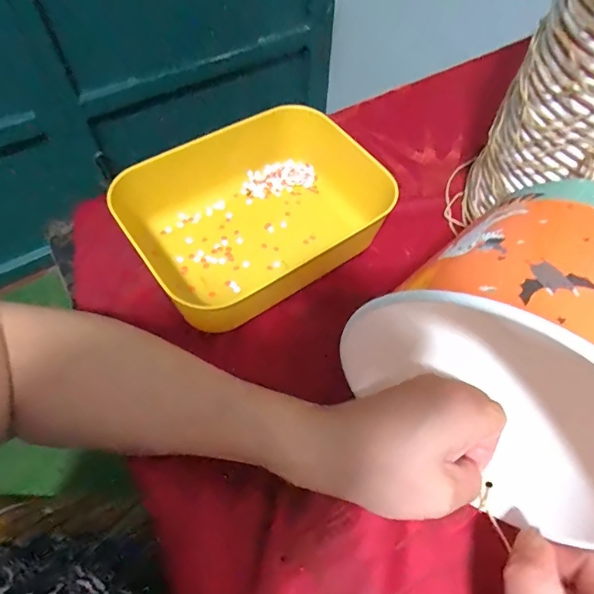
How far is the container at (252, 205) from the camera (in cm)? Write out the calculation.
Edge pixels: (148, 269), (358, 143)
Physical span: about 19.7 cm
Span in pixels = sqrt((358 - 148)^2 + (269 - 143)^2) = 245 px
Focal length: about 450 px
Distance from the camera = focal length * physical span / span in pixels = 450 * 19.7 / 245 = 36.2 cm
